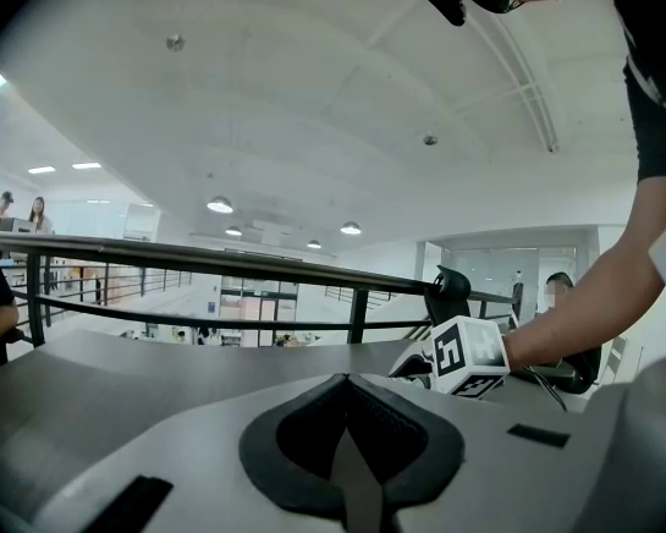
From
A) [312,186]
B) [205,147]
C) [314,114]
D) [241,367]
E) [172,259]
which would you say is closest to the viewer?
[241,367]

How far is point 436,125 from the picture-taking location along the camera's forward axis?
2465 mm

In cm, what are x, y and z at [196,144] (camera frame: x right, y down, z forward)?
(-283.7, -256.5, 305.8)

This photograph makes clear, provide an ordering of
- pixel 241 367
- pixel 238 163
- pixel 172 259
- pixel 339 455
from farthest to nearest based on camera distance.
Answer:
1. pixel 238 163
2. pixel 172 259
3. pixel 241 367
4. pixel 339 455

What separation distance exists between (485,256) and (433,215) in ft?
6.88

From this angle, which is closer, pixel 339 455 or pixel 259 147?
pixel 339 455

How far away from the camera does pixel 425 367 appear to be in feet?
0.84

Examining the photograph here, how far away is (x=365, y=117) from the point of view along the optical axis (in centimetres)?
268.9

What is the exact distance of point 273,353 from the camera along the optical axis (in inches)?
18.36

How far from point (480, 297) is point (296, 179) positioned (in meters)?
4.64

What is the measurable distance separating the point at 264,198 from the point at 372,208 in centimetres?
322.7

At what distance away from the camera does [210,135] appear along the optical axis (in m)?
2.90

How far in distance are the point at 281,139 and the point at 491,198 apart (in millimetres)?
4233

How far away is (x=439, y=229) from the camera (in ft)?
12.54

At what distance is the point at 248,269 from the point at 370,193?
493.1 cm

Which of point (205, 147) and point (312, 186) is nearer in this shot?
point (205, 147)

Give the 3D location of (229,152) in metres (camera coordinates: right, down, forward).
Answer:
(-2.230, -2.478, 3.440)

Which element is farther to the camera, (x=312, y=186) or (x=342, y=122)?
(x=312, y=186)

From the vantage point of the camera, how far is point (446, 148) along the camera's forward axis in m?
2.88

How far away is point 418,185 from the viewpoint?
4209 millimetres

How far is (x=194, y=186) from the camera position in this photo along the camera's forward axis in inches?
166.81

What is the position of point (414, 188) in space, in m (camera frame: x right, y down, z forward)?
(2.042, -2.009, 4.312)

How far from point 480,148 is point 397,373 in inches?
167.35
